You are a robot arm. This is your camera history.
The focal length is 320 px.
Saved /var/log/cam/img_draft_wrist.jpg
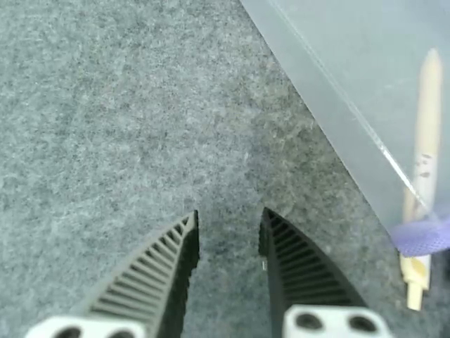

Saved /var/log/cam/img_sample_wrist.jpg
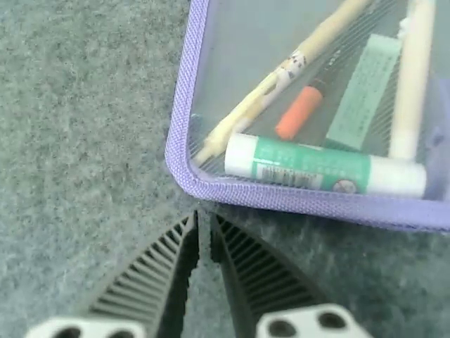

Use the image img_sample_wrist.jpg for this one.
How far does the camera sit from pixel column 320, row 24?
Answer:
It's roughly 7 inches from the lens.
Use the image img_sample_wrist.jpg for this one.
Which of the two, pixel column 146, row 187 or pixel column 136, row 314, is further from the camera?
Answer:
pixel column 146, row 187
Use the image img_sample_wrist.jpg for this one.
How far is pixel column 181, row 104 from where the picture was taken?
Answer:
Pixel column 181, row 104 sits about 6 inches away.
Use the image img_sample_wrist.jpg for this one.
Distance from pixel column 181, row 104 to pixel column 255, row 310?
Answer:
Just about 4 inches.
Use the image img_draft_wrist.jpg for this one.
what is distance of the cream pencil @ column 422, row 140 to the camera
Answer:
7 inches, roughly.
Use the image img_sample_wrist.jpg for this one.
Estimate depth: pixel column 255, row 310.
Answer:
3 inches or so.
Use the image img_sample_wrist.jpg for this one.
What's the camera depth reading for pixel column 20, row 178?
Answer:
Close to 7 inches.
